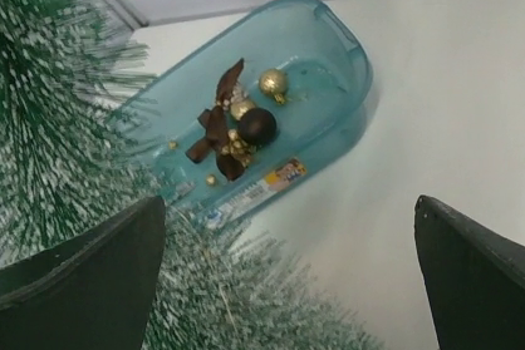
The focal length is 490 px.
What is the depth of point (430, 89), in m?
0.547
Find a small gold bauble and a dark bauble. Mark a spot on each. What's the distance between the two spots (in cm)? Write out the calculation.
Small gold bauble: at (240, 108), depth ≈ 62.2 cm
Dark bauble: at (256, 127), depth ≈ 58.5 cm
Difference across the image ≈ 3.5 cm
Depth difference = 62.2 - 58.5 = 3.7 cm
Total distance = √(difference across the image² + depth difference²) = √(3.5² + 3.7²) = 5.1 cm
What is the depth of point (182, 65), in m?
0.650
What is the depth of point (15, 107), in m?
0.125
